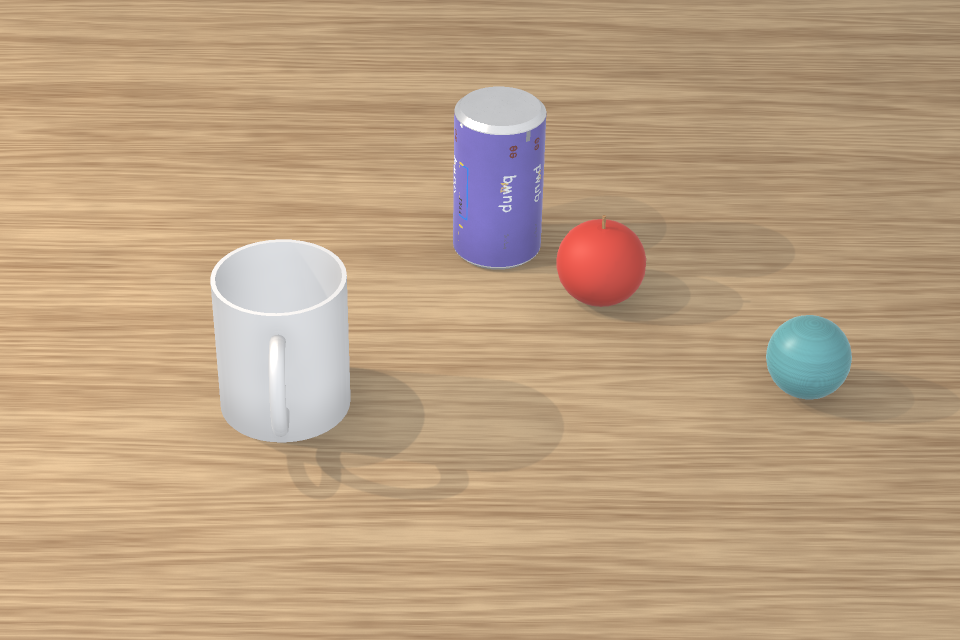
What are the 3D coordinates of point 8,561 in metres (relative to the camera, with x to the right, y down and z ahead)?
(-0.283, 0.145, 1.108)

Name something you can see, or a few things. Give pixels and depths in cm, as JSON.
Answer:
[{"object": "mug", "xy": [281, 352], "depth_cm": 113.8}, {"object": "ball", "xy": [809, 357], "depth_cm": 121.3}]

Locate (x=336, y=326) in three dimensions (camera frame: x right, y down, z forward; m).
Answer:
(-0.091, 0.004, 1.176)

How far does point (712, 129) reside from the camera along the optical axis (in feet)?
5.073

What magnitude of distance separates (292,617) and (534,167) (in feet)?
1.338

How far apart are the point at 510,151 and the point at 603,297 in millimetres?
123

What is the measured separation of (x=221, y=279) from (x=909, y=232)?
549 mm

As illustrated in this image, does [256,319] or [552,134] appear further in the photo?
[552,134]

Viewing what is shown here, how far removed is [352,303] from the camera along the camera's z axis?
1332mm

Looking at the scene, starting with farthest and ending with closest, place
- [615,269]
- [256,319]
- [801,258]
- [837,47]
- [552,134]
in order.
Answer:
[837,47], [552,134], [801,258], [615,269], [256,319]

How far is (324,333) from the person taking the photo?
3.831 feet

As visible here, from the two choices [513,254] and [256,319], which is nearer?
[256,319]

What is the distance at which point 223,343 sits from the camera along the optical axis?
117.8 cm

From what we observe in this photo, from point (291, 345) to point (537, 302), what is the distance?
241 millimetres

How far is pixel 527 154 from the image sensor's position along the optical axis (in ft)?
4.317

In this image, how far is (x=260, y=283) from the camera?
1227mm

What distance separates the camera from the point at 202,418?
122.2cm

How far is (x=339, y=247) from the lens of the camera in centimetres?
139.1
